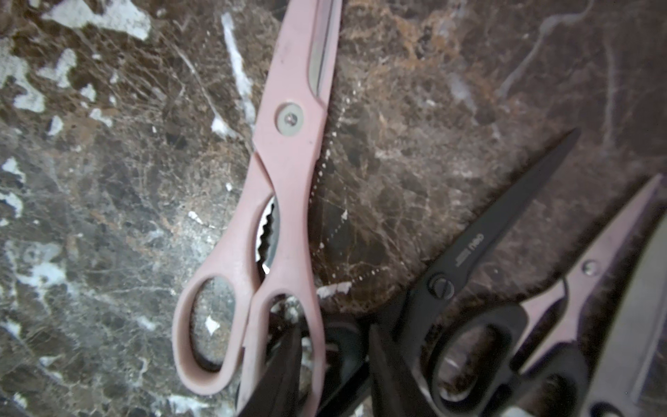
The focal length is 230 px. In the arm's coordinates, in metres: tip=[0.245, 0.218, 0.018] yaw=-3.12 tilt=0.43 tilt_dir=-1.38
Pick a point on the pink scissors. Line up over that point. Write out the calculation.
Pink scissors: at (297, 90)
Spot straight below the gripper: (332, 339)
Error right in the image ≈ -0.014 m
Error up in the image ≈ 0.091 m
Image right, in the arm's axes = (cos(yaw), sin(yaw)) = (cos(-3.12), sin(-3.12)) = (-1.000, -0.022)
Image up, in the arm's axes = (-sin(yaw), cos(yaw)) = (0.022, -1.000)
Move = error right × image right + error up × image up = -0.014 × (-1.000, -0.022) + 0.091 × (0.022, -1.000) = (0.016, -0.091) m
New position = tip + move = (0.245, 0.218) + (0.016, -0.091) = (0.261, 0.127) m
Length of the move = √(0.016² + (-0.091)²) = 0.092 m
Already lined up (within 0.02 m)? 0.092 ≥ 0.02, so no
